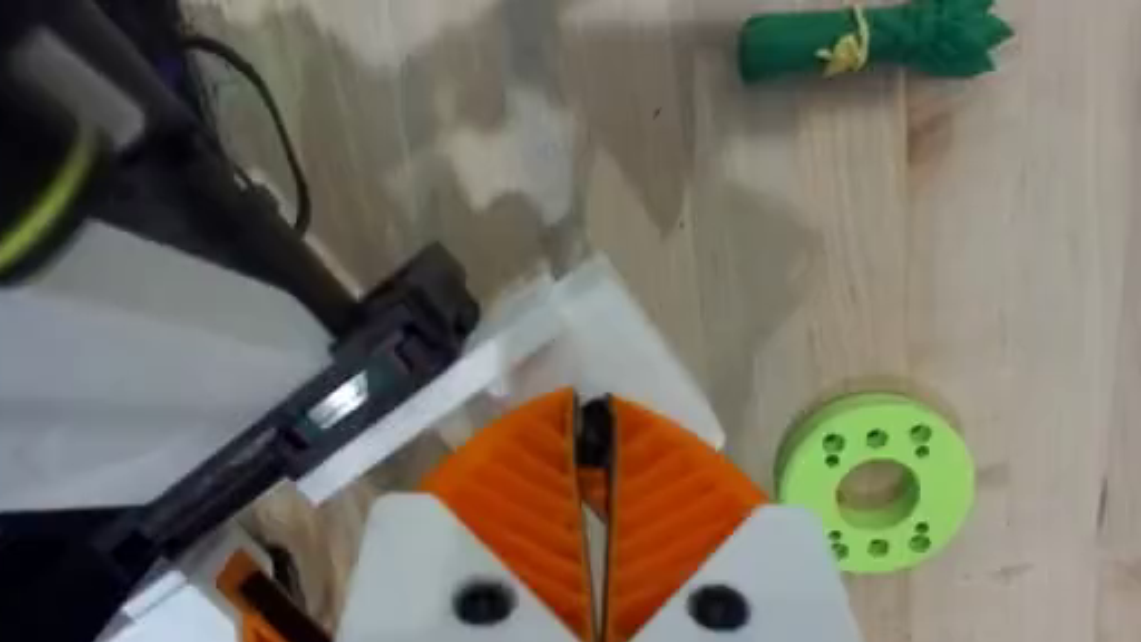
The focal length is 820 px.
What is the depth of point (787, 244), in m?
0.356
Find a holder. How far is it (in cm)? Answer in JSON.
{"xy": [377, 360], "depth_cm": 17.7}
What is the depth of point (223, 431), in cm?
17.6
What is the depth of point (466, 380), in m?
0.180
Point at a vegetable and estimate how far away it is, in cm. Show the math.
Position in the image: (874, 43)
Edge pixels: (738, 43), (1009, 37)
Apparent size = √((1009 - 738)² + (43 - 37)²) = 271 px
Actual size ≈ 10.0 cm
Depth = focal length × actual size / apparent size = 820 × 10.0 / 271 = 30.3 cm
